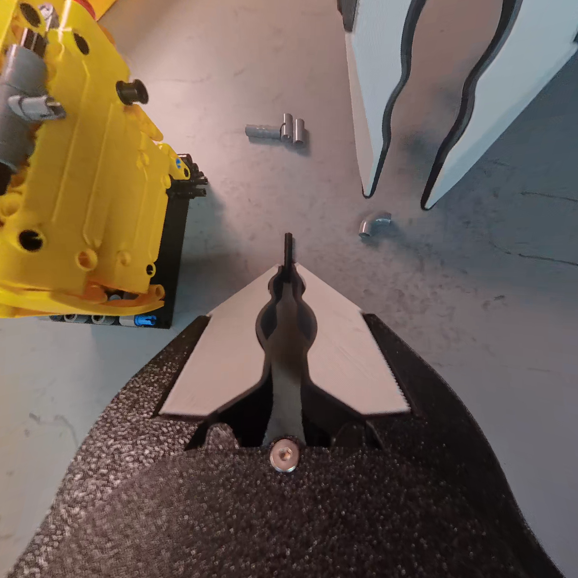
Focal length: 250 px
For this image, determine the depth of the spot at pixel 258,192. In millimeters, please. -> 169 millimeters
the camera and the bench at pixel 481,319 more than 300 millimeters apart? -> no
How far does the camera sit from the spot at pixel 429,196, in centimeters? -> 12.4 centimeters
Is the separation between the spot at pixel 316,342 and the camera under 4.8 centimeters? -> no
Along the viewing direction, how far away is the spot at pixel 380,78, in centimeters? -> 10.1 centimeters
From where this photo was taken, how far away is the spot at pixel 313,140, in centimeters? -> 17.0 centimeters
